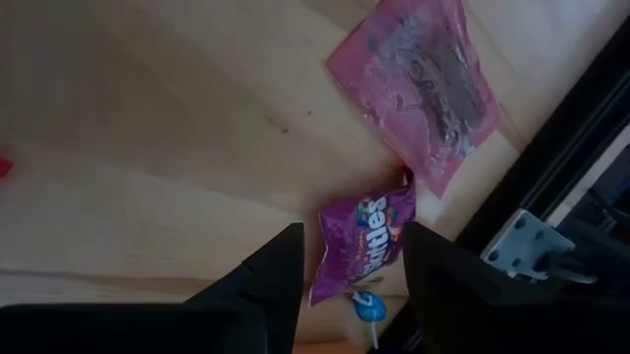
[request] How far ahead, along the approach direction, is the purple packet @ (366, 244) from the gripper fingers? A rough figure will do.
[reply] Roughly 2 inches
